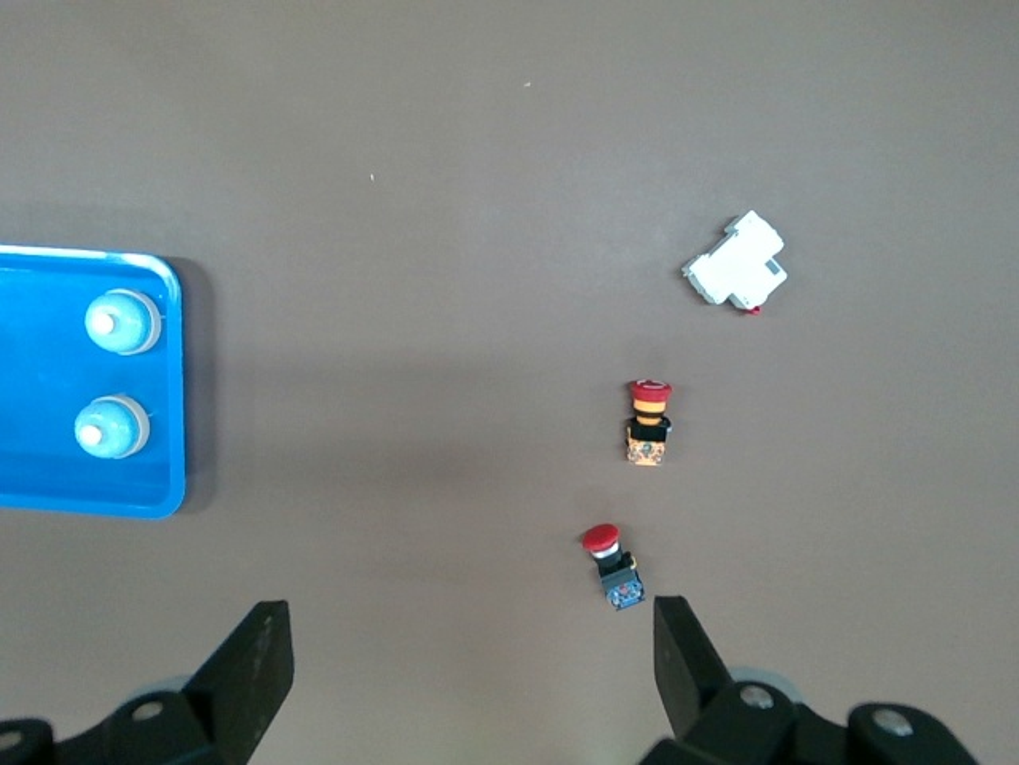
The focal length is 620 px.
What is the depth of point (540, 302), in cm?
59.1
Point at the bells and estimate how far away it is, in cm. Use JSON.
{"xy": [112, 426], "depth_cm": 59.7}
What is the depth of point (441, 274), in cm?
59.2
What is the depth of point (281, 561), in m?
0.652
